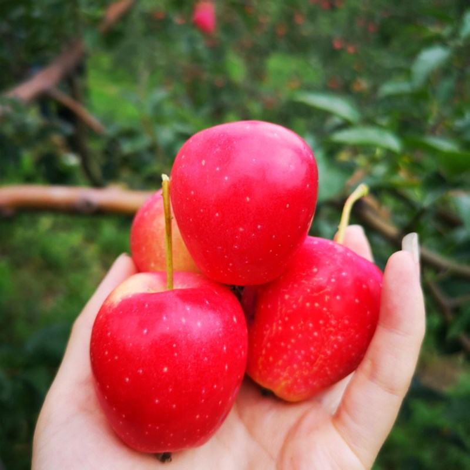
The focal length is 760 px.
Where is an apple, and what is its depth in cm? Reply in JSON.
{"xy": [167, 360], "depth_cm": 19.2}
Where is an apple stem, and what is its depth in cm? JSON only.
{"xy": [167, 232], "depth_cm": 20.0}
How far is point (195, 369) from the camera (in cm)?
19.4
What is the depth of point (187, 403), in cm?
19.4
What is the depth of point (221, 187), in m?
0.198
